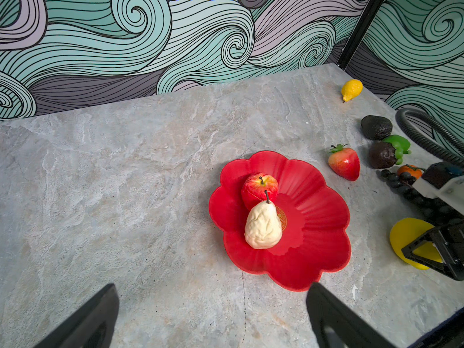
Input: Would you need to slide right to line up with the bowl located at (312, 250)?
Output: yes
Input: Is the red apple located at (259, 183) left or right of the gripper, and by how much, in meters?
Output: 0.09 m right
